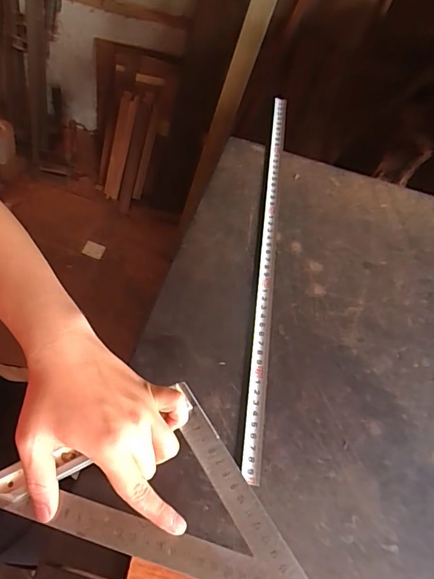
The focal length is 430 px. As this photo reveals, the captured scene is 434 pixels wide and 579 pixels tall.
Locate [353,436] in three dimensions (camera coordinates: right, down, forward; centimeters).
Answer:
(10.9, 13.1, 40.4)

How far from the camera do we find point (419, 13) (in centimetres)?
119.3

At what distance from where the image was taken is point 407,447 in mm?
410

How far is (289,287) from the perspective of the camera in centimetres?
47.2

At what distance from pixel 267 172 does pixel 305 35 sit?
0.89 metres

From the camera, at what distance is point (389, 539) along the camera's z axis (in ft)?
1.20

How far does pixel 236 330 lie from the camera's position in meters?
0.43

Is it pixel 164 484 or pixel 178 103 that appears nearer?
pixel 164 484

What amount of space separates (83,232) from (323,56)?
886 mm

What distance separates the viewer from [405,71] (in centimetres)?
130.1

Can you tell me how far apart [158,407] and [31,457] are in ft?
0.34

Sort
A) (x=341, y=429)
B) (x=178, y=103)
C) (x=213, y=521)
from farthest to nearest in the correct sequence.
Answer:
1. (x=178, y=103)
2. (x=341, y=429)
3. (x=213, y=521)

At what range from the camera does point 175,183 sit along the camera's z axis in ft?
4.96

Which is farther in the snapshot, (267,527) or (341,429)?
(341,429)

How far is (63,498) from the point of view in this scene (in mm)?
293

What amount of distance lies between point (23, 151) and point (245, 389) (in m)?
1.59

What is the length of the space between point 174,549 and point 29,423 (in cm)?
13.7

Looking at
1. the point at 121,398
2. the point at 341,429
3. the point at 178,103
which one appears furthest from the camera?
the point at 178,103

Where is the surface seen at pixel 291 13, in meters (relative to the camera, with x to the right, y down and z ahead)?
(0.155, -0.690, 1.186)

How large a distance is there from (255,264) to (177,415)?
20.5 centimetres

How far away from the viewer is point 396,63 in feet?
4.26

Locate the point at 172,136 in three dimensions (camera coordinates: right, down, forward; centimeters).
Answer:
(-17.9, -50.3, 144.8)

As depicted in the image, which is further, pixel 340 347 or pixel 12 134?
pixel 12 134
